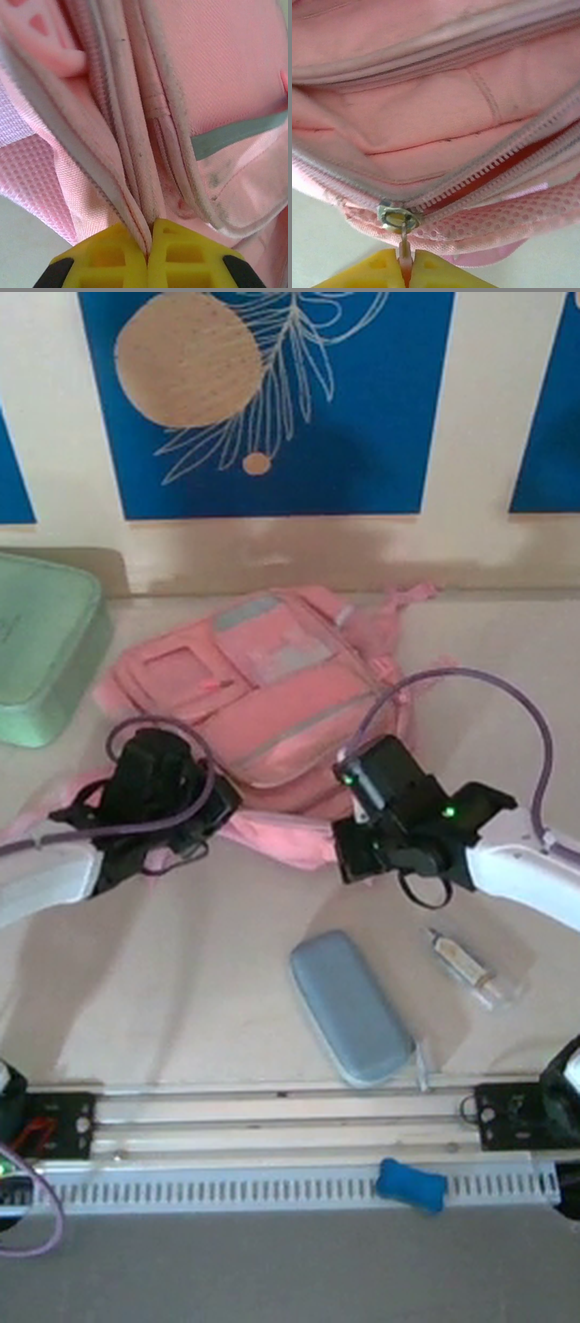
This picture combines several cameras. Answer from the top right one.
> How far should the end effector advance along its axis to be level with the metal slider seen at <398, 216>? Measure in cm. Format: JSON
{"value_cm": 1.1}
